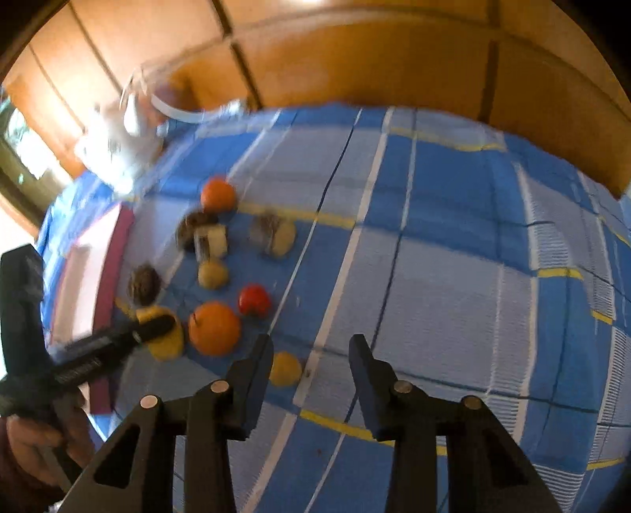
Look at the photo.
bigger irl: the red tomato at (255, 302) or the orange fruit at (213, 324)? the orange fruit
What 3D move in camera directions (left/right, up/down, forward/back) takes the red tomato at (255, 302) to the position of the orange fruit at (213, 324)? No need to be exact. left by 0.03 m, down by 0.02 m, back by 0.02 m
